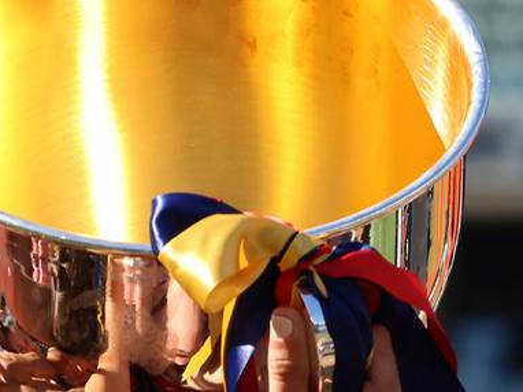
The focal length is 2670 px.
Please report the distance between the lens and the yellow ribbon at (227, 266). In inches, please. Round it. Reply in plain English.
The depth of the yellow ribbon at (227, 266) is 43in.

